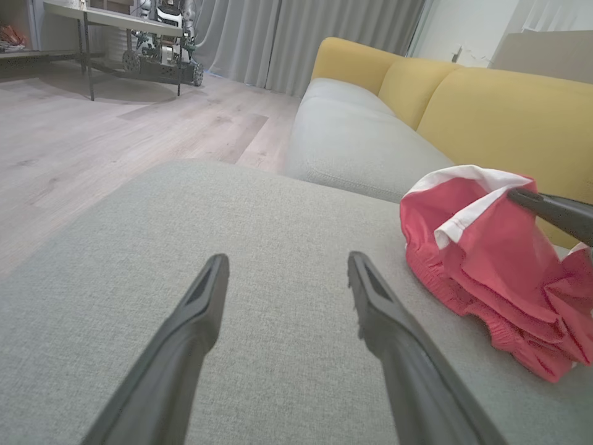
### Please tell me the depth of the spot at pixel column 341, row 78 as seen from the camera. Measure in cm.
Around 277 cm

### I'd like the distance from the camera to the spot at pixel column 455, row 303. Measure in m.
Around 0.30 m

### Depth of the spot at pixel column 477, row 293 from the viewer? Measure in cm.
Around 27 cm

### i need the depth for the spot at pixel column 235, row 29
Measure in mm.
Around 3405 mm

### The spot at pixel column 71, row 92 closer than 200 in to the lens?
Yes

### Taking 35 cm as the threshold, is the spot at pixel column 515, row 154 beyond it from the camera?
Yes

